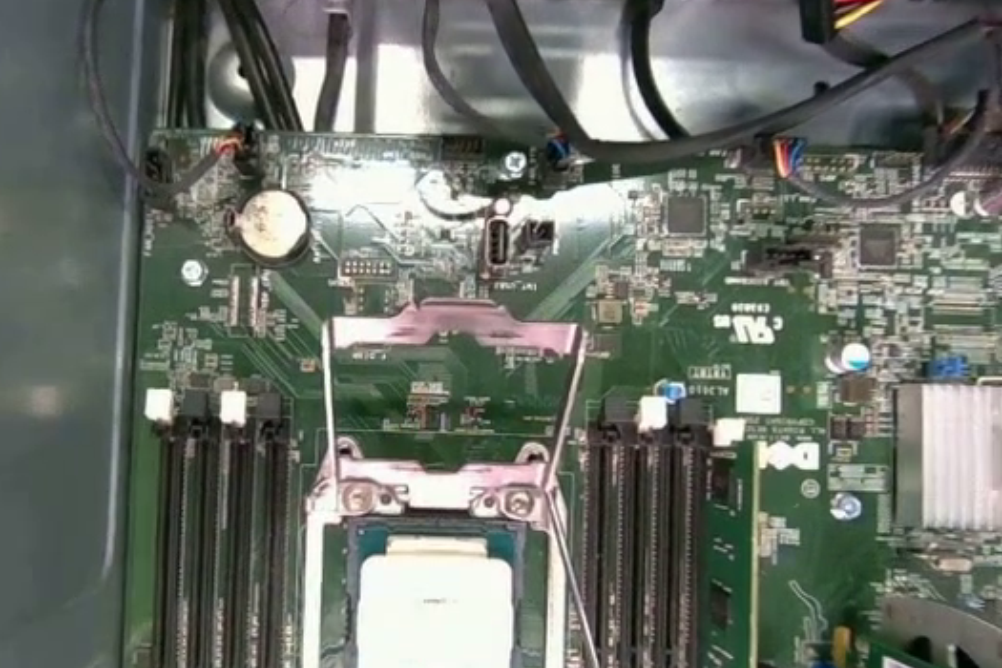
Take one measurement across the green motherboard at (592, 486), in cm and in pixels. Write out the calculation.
True size ≈ 22.5 cm
Endpoints: (131, 477), (894, 492)
Apparent size = √((894 - 131)² + (492 - 477)²) = 763 px
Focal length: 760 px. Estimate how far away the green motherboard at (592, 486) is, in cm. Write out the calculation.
Depth = focal length × true size / apparent size = 760 × 22.5 / 763 = 22.4 cm
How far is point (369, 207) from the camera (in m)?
0.226
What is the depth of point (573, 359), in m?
0.219
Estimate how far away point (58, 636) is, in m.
0.185
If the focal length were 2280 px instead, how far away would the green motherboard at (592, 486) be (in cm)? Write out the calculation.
Depth = focal length × true size / apparent size = 2280 × 22.5 / 763 = 67.2 cm
